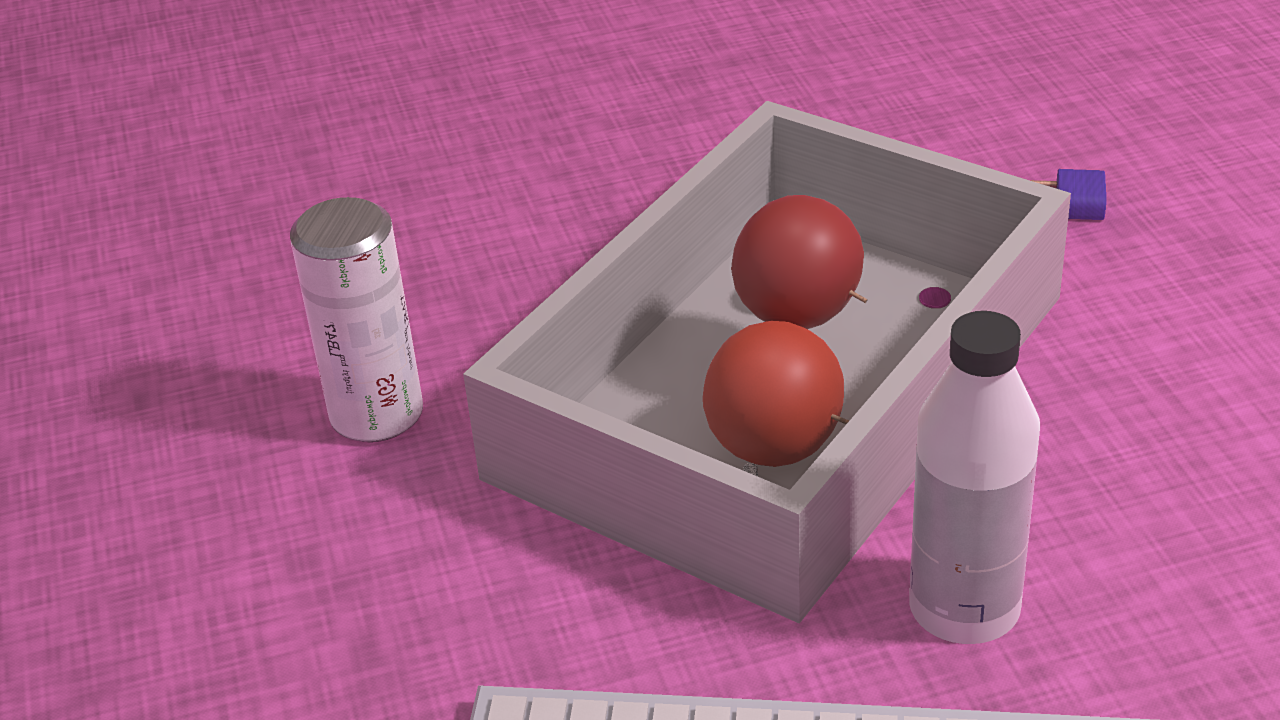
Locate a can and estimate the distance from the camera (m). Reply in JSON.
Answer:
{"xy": [358, 318], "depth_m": 0.988}

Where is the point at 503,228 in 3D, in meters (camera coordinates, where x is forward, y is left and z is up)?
(1.198, 0.087, 0.083)

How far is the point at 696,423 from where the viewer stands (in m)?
1.041

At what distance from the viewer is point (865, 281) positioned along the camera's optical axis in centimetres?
113.0

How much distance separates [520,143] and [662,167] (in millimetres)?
102

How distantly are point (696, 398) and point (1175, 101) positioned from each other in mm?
435

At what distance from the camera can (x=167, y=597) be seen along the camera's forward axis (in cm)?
96.6

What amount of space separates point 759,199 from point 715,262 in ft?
0.176

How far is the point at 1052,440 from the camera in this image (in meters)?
1.018

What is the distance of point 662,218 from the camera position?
107.0 centimetres

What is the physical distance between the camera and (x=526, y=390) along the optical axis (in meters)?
0.959

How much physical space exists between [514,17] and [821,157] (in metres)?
0.358

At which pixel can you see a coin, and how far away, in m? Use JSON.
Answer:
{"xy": [934, 297], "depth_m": 1.111}

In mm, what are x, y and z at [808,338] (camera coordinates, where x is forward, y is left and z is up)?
(979, -87, 11)

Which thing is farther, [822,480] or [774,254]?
[774,254]

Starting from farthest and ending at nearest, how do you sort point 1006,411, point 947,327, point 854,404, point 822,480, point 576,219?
point 576,219 > point 854,404 > point 947,327 > point 822,480 > point 1006,411

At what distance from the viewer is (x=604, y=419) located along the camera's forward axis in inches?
36.97

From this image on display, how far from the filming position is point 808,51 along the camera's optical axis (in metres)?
1.343

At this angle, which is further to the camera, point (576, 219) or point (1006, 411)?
point (576, 219)
